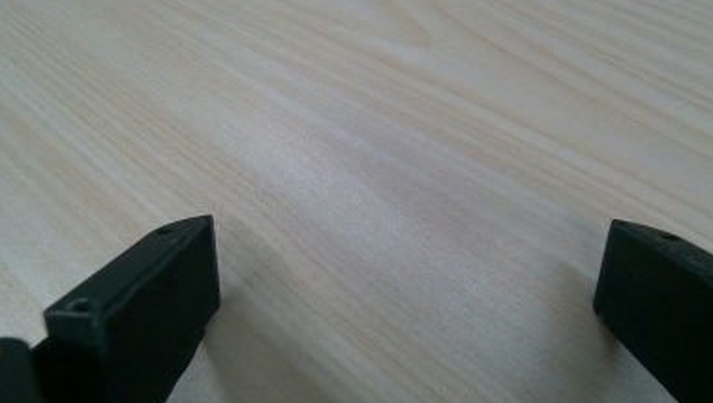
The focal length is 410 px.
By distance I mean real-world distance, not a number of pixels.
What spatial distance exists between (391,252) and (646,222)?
7.1 centimetres

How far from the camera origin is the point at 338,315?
9.9 centimetres

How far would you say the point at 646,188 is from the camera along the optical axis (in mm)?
114

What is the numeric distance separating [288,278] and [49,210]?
0.070 meters

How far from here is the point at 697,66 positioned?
0.134 m

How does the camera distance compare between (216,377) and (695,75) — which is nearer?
(216,377)

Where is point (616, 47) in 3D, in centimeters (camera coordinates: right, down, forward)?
(9.0, -5.3, 13.8)

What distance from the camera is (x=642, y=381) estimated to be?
0.299 ft

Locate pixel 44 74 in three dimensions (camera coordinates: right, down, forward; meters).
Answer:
(-0.103, -0.042, 0.136)

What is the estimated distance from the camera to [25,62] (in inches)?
5.46

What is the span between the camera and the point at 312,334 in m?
0.097

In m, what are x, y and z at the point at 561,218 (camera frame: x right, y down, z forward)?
(0.056, 0.005, 0.110)

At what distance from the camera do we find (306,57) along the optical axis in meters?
0.137

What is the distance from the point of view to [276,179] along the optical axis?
11.6 centimetres

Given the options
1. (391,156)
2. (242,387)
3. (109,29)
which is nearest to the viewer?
(242,387)

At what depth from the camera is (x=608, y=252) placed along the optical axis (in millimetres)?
80

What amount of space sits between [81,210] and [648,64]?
18.2cm

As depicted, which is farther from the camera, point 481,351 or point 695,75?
point 695,75

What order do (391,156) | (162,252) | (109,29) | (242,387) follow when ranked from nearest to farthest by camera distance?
(162,252), (242,387), (391,156), (109,29)

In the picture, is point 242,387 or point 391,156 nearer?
point 242,387

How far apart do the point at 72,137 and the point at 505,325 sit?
5.27 inches

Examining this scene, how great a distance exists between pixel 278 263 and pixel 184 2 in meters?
0.109
